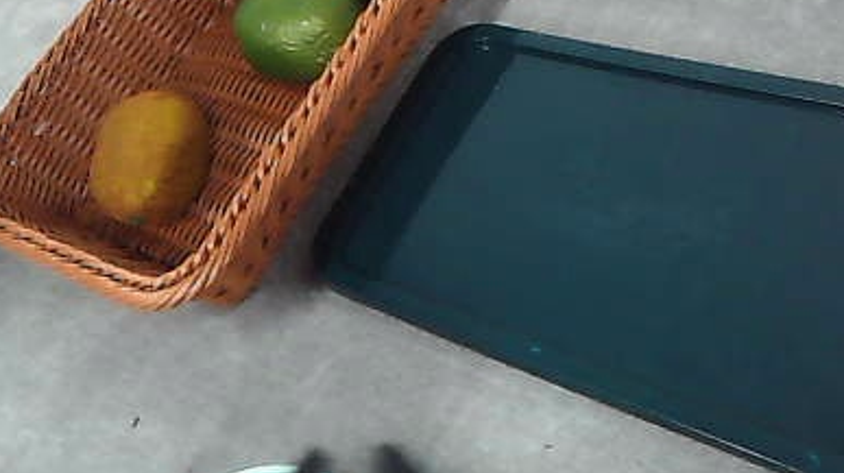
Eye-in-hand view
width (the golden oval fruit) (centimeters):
6
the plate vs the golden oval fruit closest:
plate
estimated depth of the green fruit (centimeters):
48
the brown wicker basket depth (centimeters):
55
